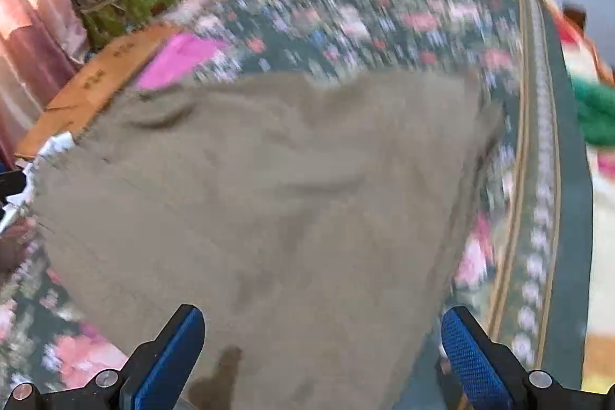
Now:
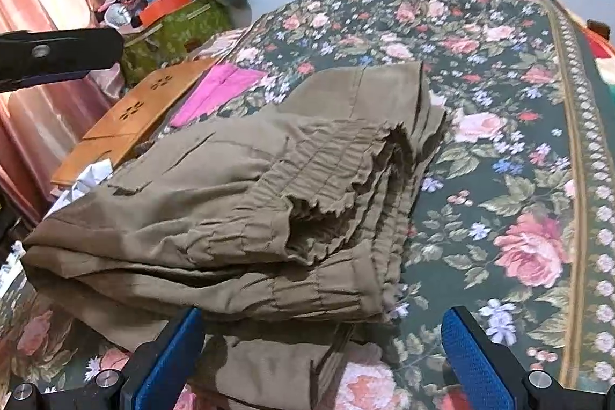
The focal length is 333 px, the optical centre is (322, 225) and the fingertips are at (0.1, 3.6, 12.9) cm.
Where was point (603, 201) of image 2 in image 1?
[542, 201]
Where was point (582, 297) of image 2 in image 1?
[504, 299]
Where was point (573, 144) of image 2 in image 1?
[521, 137]
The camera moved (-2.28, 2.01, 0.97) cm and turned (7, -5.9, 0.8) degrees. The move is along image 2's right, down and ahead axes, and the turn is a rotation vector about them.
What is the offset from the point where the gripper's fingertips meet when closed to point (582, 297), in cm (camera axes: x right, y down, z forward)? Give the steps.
Same point in image 1: (504, 299)
Lens distortion: too large to triangulate
Estimated depth ≈ 13.8 cm
Right of the camera ≈ 14.3 cm
Down from the camera ≈ 3.9 cm
Offset = (right, down, depth) − fingertips = (14.3, 3.9, 13.8) − (0.1, 3.6, 12.9) = (14.2, 0.3, 0.9) cm
Is that point where the fingertips would close? no
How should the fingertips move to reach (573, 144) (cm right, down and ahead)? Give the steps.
Same point in image 1: (521, 137)
Lens distortion: too large to triangulate
Estimated depth ≈ 22.0 cm
Right of the camera ≈ 21.7 cm
Down from the camera ≈ -7.0 cm
Offset = (right, down, depth) − fingertips = (21.7, -7.0, 22.0) − (0.1, 3.6, 12.9) = (21.6, -10.6, 9.1) cm
Is that point where the fingertips would close? no
